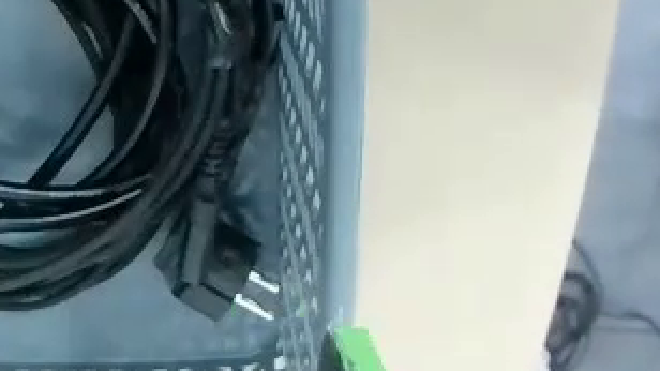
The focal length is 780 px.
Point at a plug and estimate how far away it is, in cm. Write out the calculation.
Pixel: (206, 260)
Edges: (188, 303), (252, 239)
Span in the image = sqrt((252 - 188)^2 + (303 - 239)^2) = 91 px
True span ≈ 3.5 cm
Distance = focal length * true span / span in the image = 780 * 3.5 / 91 = 30.0 cm
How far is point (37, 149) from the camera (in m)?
0.308
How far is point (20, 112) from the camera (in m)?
0.301
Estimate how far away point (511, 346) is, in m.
0.357
